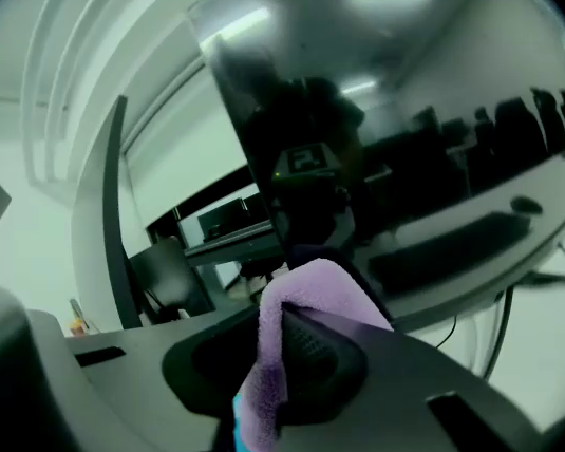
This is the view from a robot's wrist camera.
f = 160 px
Which would the camera see as farther away: the surface at [318, 152] or the surface at [159, 205]?
Answer: Farther: the surface at [159, 205]
Compare the depth of the surface at [204, 262] and the surface at [174, 182]. Which is farther?
Answer: The surface at [204, 262].
Length of the straight line joining the surface at [174, 182] and the surface at [318, 152]?
Answer: Estimated: 79.6 cm.
Compared with the surface at [322, 286], is the surface at [132, 230] closer to the camera? (Y/N)
Answer: N.
What's the distance to the surface at [128, 154] from the camera position?
Answer: Looks like 74.9 cm.
How far are the surface at [159, 205] and the surface at [128, 154] from each other?
Answer: It comes to 53.2 cm.
